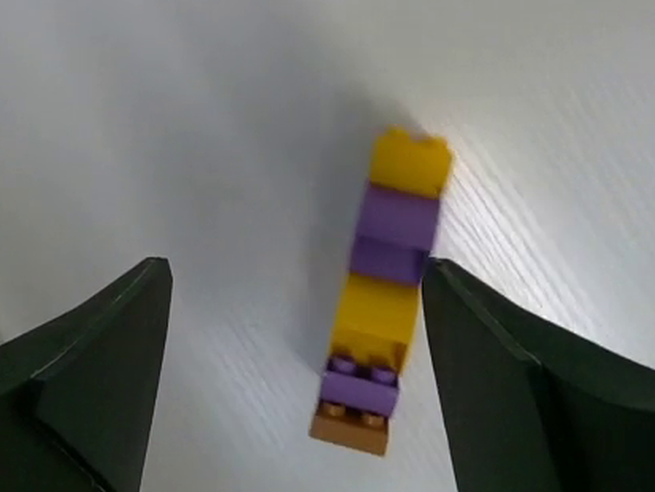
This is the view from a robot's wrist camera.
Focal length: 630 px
(1) To land on the yellow lego located at <413, 165>, should the purple lego located at <356, 392> move up or down on screen?
Solution: up
(2) In the camera image, is the purple brick located at <395, 218> up or down from the purple lego located at <356, 392>?
Solution: up
(3) I need to know whether the yellow lego located at <413, 165> is narrow enough for fingers that open to 68mm. Is it?
Solution: Yes.
